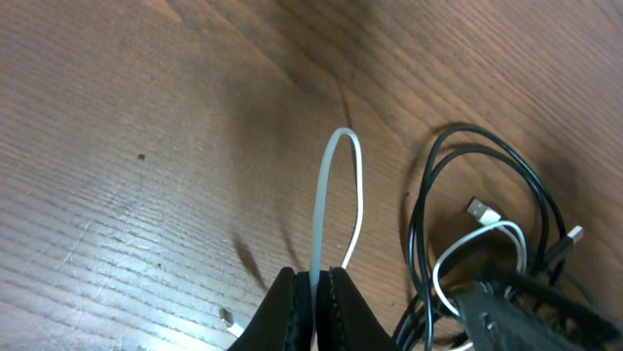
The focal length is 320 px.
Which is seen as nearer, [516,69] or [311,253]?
[311,253]

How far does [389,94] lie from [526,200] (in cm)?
15.4

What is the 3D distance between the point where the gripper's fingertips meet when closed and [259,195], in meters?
0.111

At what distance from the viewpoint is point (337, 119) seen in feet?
0.694

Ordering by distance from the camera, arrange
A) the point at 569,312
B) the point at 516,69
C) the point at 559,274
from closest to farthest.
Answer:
the point at 569,312
the point at 516,69
the point at 559,274

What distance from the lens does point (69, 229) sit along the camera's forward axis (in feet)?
0.555

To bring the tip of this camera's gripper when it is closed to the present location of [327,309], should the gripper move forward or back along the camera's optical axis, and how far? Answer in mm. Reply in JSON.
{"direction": "back", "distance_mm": 19}

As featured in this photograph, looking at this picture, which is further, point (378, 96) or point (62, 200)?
point (378, 96)

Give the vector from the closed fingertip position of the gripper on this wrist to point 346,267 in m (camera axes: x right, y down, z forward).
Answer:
(0.023, 0.030, 0.124)

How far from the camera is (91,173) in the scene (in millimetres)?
171

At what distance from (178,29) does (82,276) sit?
148mm

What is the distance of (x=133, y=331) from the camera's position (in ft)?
0.594

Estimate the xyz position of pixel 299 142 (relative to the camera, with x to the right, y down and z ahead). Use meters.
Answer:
(-0.010, -0.021, 0.205)

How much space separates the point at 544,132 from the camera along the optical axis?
0.267 meters

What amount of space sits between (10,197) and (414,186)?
24.0 cm

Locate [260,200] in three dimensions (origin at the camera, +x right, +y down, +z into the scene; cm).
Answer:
(-3.4, 1.5, 19.9)

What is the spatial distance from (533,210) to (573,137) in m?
0.077

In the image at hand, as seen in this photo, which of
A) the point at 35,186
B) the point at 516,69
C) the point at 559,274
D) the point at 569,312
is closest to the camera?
the point at 35,186

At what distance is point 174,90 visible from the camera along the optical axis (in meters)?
0.181

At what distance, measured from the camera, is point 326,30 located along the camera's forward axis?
0.677 feet

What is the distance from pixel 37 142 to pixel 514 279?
0.291 metres

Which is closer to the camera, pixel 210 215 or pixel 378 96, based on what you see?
pixel 210 215

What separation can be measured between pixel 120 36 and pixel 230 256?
14.0 cm

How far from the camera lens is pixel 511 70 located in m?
0.254

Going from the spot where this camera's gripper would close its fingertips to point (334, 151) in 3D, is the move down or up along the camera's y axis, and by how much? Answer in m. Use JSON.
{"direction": "up", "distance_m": 0.050}

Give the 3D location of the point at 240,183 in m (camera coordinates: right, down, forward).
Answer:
(-0.045, 0.005, 0.195)

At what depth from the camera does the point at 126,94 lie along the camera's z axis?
0.174 meters
